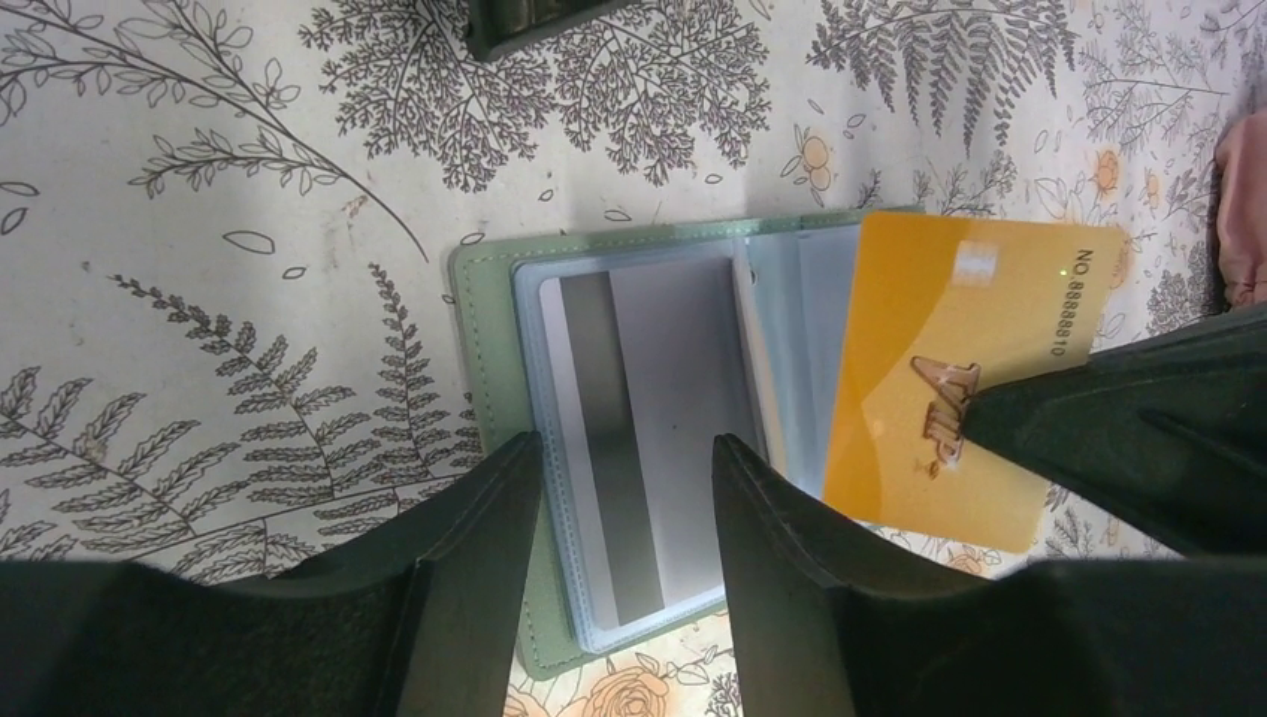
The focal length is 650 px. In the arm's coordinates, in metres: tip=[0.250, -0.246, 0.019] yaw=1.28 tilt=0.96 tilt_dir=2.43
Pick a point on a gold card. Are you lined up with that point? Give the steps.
Gold card: at (979, 298)
Going straight down, the gripper lands at: (596, 437)
Gap right in the image: about 0.069 m
Gap up in the image: about 0.034 m
Image right, in the arm's axes = (cos(yaw), sin(yaw)) = (cos(1.28), sin(1.28)) = (0.287, 0.958)
Image up, in the arm's axes = (-sin(yaw), cos(yaw)) = (-0.958, 0.287)
Move = gap right * image right + gap up * image up = 0.069 * (0.287, 0.958) + 0.034 * (-0.958, 0.287) = (-0.013, 0.076) m
Goal = tip + move = (0.250, -0.246) + (-0.013, 0.076) = (0.237, -0.170) m
Length of the move = sqrt((-0.013)^2 + 0.076^2) = 0.077 m
Lined up (within 0.02 m)? 0.077 >= 0.02, so no
